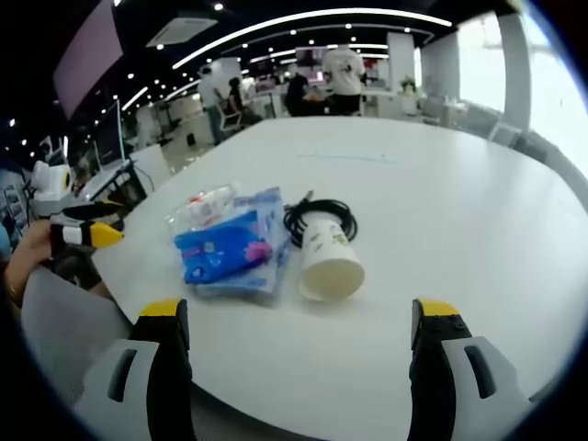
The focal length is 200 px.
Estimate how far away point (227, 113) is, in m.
2.67
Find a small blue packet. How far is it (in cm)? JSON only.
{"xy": [225, 248], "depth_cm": 25.0}
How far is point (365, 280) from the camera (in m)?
0.22
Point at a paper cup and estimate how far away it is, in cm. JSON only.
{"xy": [333, 275], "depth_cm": 18.4}
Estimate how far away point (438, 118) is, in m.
1.77
